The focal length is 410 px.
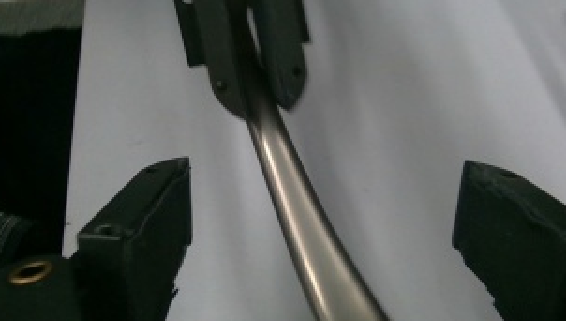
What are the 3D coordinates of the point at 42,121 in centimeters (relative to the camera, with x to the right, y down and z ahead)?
(-16.4, -2.7, 27.5)

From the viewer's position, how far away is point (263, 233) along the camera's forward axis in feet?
0.55

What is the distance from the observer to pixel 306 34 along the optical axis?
0.13 m

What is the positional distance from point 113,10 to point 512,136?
213mm

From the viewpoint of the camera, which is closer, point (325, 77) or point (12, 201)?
point (325, 77)

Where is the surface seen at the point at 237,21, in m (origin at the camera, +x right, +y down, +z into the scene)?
(-0.014, -0.042, 0.124)

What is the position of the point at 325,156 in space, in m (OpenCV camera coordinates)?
(0.019, -0.002, 0.181)

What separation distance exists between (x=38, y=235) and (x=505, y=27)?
28.7cm

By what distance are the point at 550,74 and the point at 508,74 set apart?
20mm

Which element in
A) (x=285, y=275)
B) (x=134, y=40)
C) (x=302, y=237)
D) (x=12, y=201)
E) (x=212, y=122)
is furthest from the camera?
(x=12, y=201)

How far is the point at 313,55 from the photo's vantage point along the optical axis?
0.674ft

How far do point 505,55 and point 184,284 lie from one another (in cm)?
18.6

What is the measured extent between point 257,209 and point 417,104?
9.0 centimetres

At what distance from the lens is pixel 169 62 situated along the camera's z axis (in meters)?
0.20

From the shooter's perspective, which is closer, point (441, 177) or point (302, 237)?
point (302, 237)

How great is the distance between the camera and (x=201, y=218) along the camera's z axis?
0.17 m

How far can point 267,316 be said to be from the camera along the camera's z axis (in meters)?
0.15

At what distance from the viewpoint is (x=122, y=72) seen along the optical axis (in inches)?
8.02

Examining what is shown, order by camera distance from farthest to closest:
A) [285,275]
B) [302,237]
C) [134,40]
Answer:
1. [134,40]
2. [285,275]
3. [302,237]

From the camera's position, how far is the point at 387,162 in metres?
0.18

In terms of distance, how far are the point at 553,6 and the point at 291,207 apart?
20.1cm

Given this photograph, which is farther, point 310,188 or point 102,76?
point 102,76

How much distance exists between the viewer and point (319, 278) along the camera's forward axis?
10.5 cm
